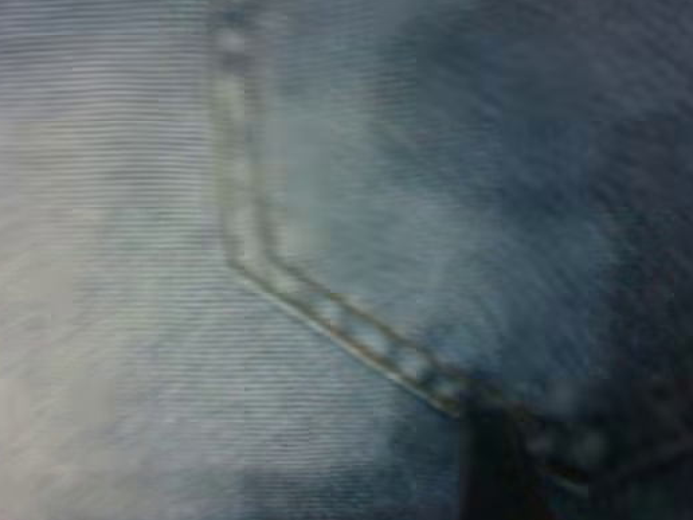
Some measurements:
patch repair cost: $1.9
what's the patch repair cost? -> $1.9
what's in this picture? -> a blurry close-up of faded blue denim with a stitched seam that looks like the edge of a jeans pocket.
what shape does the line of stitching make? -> an angled bend, like a pocket corner
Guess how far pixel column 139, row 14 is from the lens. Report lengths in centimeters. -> 12.8
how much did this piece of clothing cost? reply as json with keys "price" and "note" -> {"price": null, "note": "can't tell the price from the photo"}
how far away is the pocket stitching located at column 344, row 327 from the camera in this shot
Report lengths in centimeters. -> 12.4
